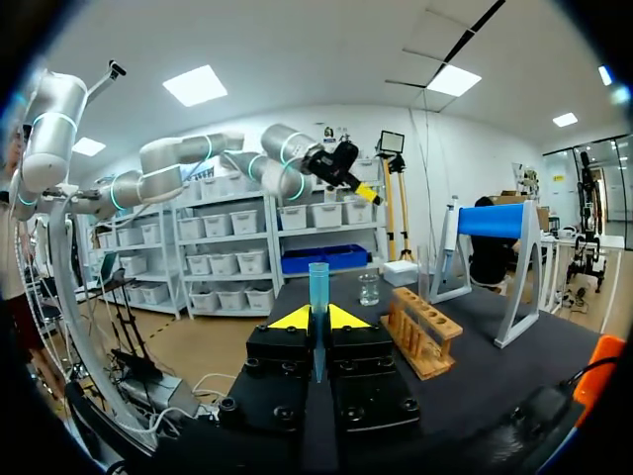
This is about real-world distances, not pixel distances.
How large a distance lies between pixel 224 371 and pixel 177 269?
69.67 inches

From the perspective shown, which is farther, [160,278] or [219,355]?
[160,278]

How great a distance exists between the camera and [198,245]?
96.84 inches

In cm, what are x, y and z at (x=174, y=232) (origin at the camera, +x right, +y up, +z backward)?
(-169.3, -1.2, -199.2)

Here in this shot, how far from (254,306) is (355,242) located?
1.440m

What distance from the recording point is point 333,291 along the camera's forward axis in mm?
771

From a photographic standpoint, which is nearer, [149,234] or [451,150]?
[149,234]

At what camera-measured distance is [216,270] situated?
203.0 centimetres

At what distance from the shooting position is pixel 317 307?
0.362 feet

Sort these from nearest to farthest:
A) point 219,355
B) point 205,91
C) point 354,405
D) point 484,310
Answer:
point 354,405, point 484,310, point 219,355, point 205,91

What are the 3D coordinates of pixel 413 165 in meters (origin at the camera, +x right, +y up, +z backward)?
(1.284, 0.898, -2.576)

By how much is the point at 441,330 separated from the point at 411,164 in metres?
2.767

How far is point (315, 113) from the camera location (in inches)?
99.33

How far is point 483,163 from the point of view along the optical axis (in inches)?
103.05

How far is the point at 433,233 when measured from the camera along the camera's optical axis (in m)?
2.598

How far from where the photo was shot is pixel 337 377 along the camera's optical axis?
6.5cm

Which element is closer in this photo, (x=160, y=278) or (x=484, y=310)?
(x=484, y=310)

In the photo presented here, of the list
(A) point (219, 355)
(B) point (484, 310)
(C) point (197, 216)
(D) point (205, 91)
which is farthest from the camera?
(C) point (197, 216)

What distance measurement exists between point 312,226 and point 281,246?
1.767 feet

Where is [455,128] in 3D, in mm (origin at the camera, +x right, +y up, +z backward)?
(2205, 1681, -2585)

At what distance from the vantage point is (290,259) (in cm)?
198.2

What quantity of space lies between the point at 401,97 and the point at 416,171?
1.078 m

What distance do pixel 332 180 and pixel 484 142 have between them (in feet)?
12.704
